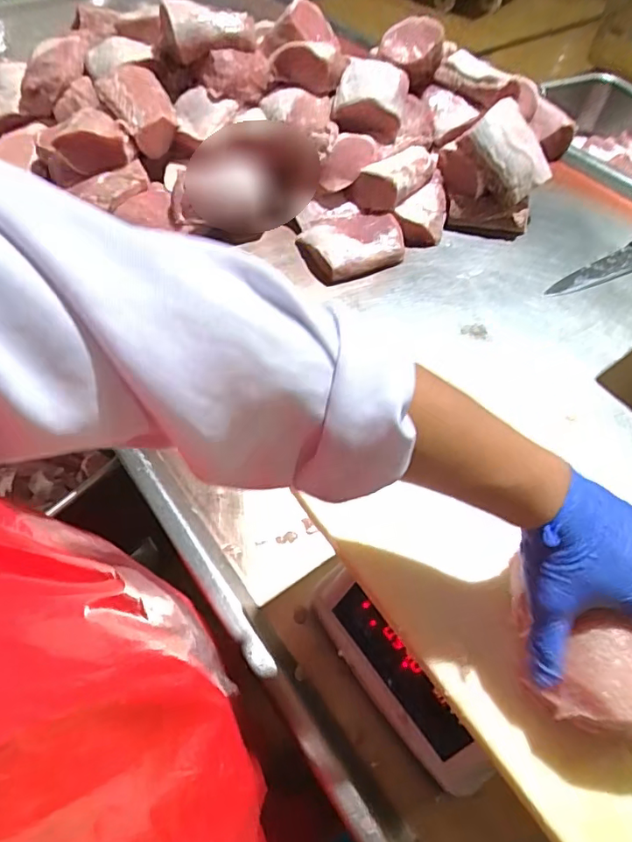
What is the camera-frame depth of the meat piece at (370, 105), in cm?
94.1
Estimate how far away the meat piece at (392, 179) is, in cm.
95.4
